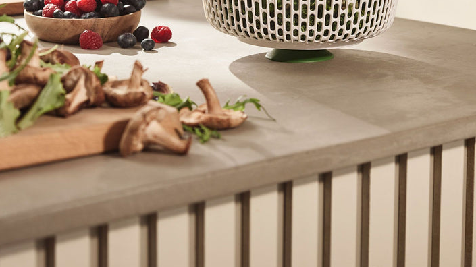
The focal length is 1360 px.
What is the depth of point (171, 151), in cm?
121.6
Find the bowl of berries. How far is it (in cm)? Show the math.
Pixel: (84, 13)
Opposite edges: (24, 17), (144, 5)
Apparent size = √((144 − 24)² + (17 − 5)²) = 121 px
Real size ≈ 14.2 cm
Depth = focal length × real size / apparent size = 1360 × 14.2 / 121 = 159.6 cm
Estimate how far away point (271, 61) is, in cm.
151.1
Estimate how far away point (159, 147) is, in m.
1.229
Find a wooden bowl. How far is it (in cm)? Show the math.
Pixel: (78, 26)
Opposite edges: (28, 29), (138, 25)
Apparent size = √((138 − 28)² + (29 − 25)²) = 110 px
Real size ≈ 12.8 cm
Depth = focal length × real size / apparent size = 1360 × 12.8 / 110 = 158.3 cm
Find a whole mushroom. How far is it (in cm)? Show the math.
Pixel: (211, 111)
Opposite edges: (181, 108), (244, 121)
Apparent size = √((244 − 181)² + (121 − 108)²) = 64 px
Real size ≈ 5.9 cm
Depth = focal length × real size / apparent size = 1360 × 5.9 / 64 = 125.4 cm
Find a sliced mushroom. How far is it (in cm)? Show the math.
Pixel: (154, 130)
Opposite edges: (122, 133), (181, 127)
Apparent size = √((181 − 122)² + (133 − 127)²) = 59 px
Real size ≈ 5.3 cm
Depth = focal length × real size / apparent size = 1360 × 5.3 / 59 = 122.2 cm
